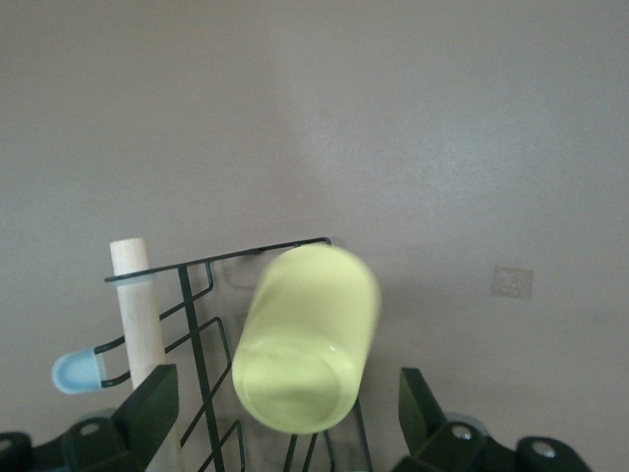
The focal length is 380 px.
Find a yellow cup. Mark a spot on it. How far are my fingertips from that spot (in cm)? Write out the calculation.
Where the fingertips would meet: at (291, 376), depth: about 16.4 cm
Yellow cup: at (302, 349), depth: about 15.7 cm
Ahead = object depth - fingertip depth = 15.7 - 16.4 = -0.7 cm
Right of the fingertips: about 0.5 cm
Down from the fingertips: about -1.3 cm
Straight-line distance = sqrt(ahead^2 + right^2 + down^2) = sqrt((-0.7)^2 + 0.5^2 + (-1.3)^2) = 1.6 cm
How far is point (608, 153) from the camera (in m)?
0.281
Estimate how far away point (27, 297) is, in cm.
35.2
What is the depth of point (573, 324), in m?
0.287
